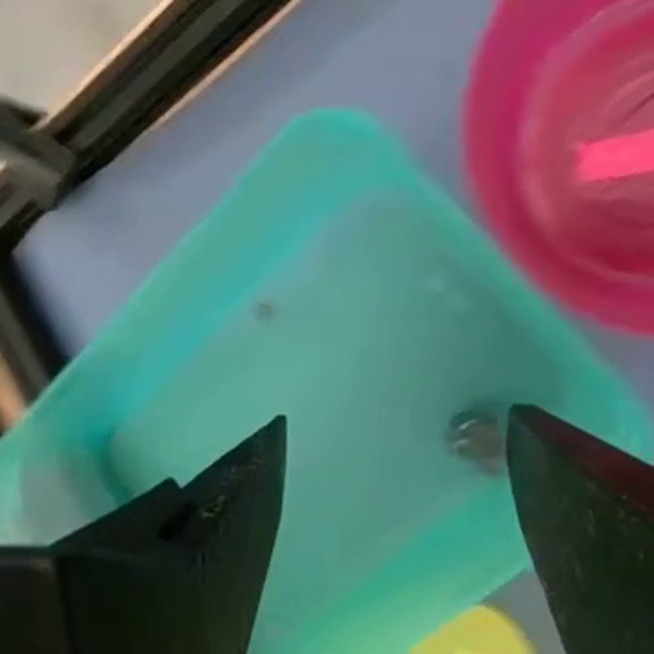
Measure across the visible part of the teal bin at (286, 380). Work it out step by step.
True size ≈ 16.5 cm
Edge pixels: (140, 288), (451, 616)
Size in pixels = sqrt((451 - 140)^2 + (616 - 288)^2) = 452 px
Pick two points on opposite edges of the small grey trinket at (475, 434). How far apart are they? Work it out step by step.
True size ≈ 2.1 cm
Edge pixels: (475, 407), (475, 465)
Size in pixels = 465 - 407 = 58 px
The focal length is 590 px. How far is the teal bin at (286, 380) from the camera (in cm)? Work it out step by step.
Distance = focal length * true size / size in pixels = 590 * 16.5 / 452 = 21.5 cm
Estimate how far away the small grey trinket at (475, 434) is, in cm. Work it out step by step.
Distance = focal length * true size / size in pixels = 590 * 2.1 / 58 = 21.4 cm
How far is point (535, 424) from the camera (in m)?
0.10
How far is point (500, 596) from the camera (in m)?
0.22
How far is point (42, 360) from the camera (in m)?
0.26
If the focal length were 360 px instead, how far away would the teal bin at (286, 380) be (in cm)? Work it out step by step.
Distance = focal length * true size / size in pixels = 360 * 16.5 / 452 = 13.1 cm
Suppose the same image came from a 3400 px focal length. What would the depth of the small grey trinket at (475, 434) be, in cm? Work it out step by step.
Distance = focal length * true size / size in pixels = 3400 * 2.1 / 58 = 123.1 cm
